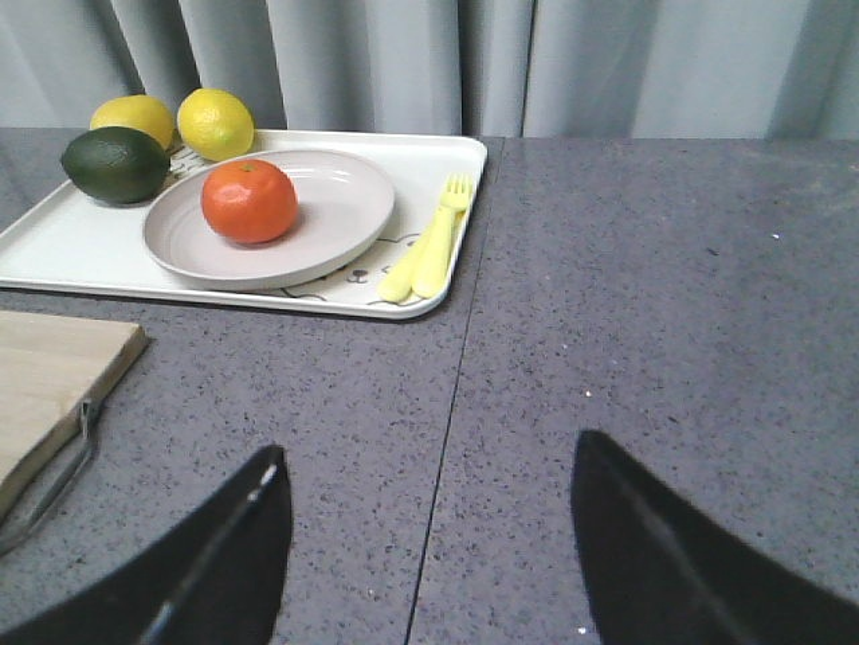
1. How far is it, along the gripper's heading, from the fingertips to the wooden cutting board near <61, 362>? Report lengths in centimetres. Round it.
28
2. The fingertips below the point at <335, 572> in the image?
no
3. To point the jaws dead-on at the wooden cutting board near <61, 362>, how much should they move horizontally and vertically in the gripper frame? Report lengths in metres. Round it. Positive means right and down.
[-0.23, 0.11]
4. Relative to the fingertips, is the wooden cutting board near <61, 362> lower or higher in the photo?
higher
